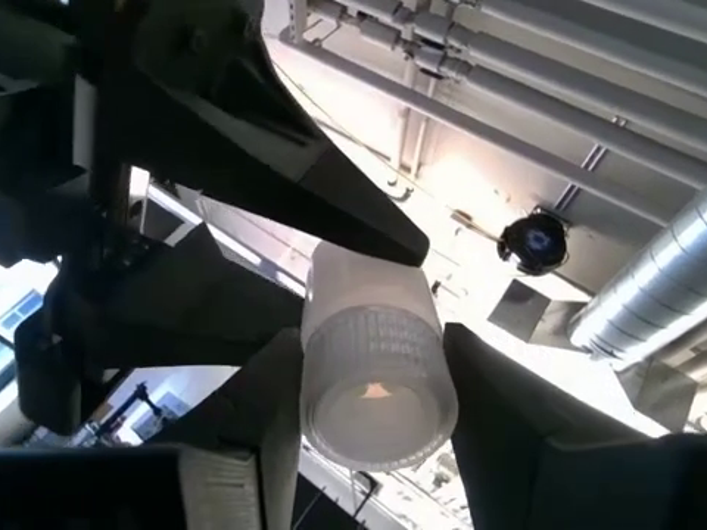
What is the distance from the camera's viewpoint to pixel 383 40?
194.6 centimetres

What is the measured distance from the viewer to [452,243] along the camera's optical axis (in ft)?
10.58

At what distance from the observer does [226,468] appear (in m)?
0.05

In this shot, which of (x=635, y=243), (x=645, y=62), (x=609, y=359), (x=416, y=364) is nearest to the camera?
(x=416, y=364)

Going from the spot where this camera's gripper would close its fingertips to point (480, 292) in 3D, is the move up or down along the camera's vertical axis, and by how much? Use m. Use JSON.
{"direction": "down", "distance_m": 0.174}

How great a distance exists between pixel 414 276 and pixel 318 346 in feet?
0.11

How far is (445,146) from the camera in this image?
2643 millimetres

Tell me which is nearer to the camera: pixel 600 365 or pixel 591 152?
pixel 591 152

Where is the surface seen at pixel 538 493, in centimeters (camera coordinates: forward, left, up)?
(6.4, -2.4, -3.0)

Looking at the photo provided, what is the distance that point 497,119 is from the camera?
222.3 centimetres

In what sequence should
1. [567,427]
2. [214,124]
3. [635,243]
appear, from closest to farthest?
[567,427] < [214,124] < [635,243]

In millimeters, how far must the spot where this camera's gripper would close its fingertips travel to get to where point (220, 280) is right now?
77

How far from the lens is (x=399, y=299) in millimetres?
102

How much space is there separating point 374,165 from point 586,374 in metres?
1.68

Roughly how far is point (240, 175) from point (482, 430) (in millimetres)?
76

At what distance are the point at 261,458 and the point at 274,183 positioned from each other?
6.7cm

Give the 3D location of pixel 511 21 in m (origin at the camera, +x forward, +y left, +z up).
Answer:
(1.618, -0.526, 0.815)

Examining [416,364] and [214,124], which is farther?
[214,124]

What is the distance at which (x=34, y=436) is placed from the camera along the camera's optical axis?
451.4 cm

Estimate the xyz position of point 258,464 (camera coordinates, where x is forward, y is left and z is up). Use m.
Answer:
(0.061, 0.012, -0.026)

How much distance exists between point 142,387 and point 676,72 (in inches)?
130.54

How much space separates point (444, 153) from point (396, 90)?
65.0 cm

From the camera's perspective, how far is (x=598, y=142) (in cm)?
184.9

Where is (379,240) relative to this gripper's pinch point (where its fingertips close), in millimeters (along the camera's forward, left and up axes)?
(6, -2, 24)

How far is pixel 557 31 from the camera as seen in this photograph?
5.159ft

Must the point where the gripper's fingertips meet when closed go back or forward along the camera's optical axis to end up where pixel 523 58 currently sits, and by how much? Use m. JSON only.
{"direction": "forward", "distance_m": 1.646}
